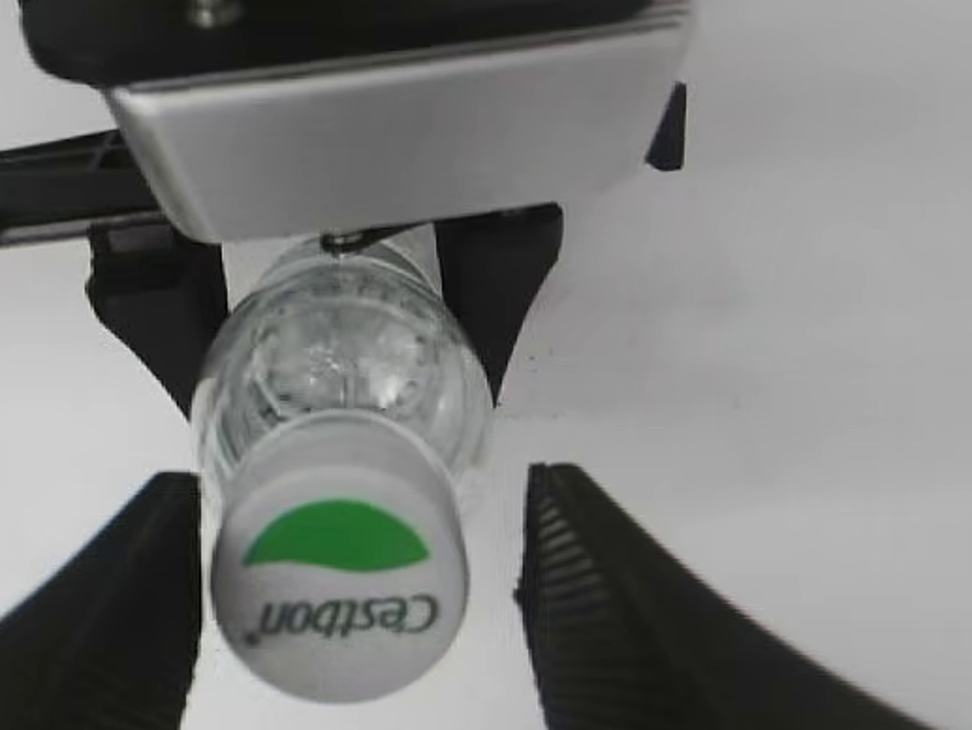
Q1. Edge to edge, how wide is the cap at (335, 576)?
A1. 30 mm

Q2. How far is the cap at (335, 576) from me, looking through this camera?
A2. 108 mm

